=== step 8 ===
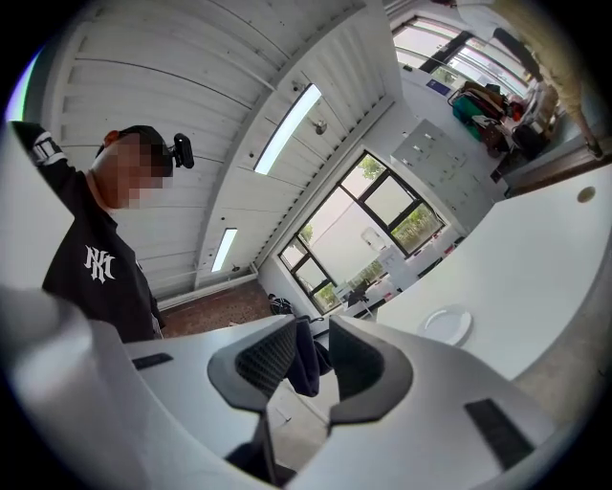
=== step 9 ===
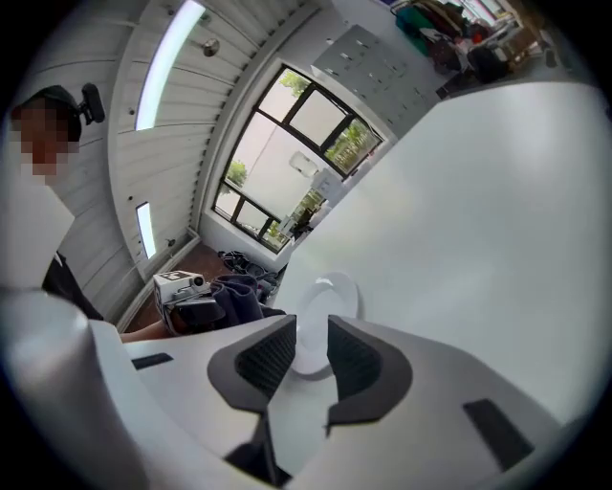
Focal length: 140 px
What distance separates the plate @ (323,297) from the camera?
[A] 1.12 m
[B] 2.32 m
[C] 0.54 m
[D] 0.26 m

[D]

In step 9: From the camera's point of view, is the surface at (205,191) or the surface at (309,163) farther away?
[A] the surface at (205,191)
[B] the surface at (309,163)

[A]

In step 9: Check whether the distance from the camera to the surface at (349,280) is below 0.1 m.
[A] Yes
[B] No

[B]

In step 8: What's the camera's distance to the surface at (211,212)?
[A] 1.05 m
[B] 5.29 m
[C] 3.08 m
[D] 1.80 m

[D]

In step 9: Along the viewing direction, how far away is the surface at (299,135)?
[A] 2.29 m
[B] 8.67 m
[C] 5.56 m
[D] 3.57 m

[A]

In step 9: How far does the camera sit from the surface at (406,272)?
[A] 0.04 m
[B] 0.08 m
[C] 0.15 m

[C]

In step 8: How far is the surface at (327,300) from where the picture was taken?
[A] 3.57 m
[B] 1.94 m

[A]

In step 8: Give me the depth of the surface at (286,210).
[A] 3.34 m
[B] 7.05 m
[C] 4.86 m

[A]

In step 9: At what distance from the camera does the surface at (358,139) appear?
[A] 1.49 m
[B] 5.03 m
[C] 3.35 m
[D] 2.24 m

[D]

